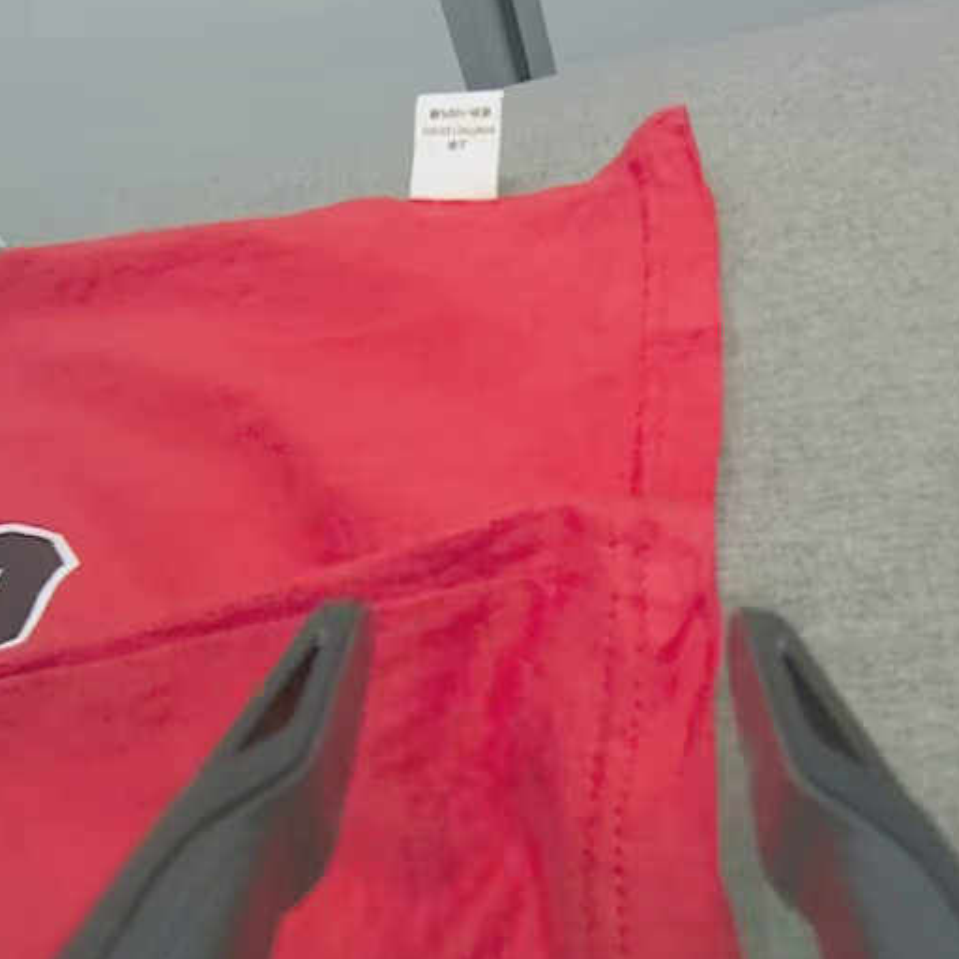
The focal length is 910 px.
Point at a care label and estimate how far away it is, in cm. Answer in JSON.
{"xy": [442, 154], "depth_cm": 25.7}
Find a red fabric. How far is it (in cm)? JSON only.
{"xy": [368, 398], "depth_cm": 20.7}
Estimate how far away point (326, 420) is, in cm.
20.2
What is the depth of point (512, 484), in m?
0.183
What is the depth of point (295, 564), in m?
0.186
